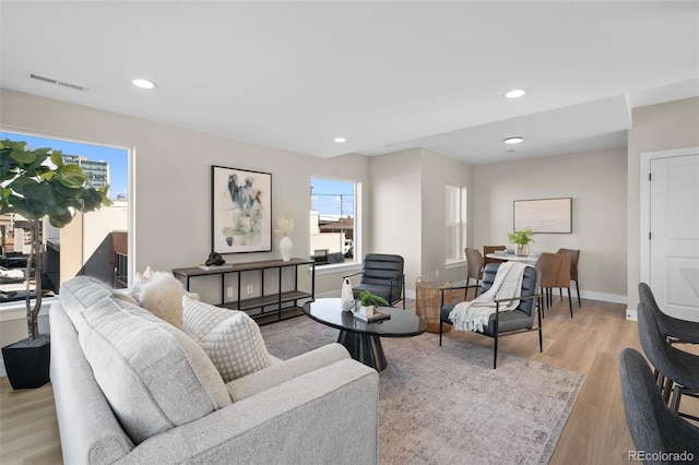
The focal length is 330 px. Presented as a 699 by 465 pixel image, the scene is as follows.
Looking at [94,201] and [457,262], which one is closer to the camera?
[94,201]

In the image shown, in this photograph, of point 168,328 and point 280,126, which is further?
point 280,126

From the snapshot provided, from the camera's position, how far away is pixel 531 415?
7.10ft

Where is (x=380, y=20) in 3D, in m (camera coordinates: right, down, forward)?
(0.17, -1.15, 1.78)

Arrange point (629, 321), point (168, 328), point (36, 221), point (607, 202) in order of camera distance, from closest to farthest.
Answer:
point (168, 328), point (36, 221), point (629, 321), point (607, 202)

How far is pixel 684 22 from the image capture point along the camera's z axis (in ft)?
5.88

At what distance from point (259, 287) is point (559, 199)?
5267 mm

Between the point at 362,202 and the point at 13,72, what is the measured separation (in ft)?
14.8

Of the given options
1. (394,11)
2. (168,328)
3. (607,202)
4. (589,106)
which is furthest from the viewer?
(607,202)

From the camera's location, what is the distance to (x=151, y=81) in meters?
2.52

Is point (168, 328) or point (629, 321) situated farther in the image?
point (629, 321)

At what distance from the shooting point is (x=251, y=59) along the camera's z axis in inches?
86.4

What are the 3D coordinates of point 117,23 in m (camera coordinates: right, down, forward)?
(-1.27, -1.15, 1.80)

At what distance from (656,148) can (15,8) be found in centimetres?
585

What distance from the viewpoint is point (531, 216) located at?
19.9 ft

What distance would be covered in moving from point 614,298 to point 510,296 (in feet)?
11.1

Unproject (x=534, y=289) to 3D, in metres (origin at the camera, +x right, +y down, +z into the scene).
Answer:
(1.79, 0.55, 3.17)

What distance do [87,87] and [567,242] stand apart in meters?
6.82

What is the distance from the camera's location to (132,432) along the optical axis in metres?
0.91

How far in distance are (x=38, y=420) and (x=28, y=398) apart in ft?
1.34

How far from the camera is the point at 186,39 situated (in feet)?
6.41

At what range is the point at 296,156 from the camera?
16.0ft

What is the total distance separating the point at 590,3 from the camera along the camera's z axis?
1.65m
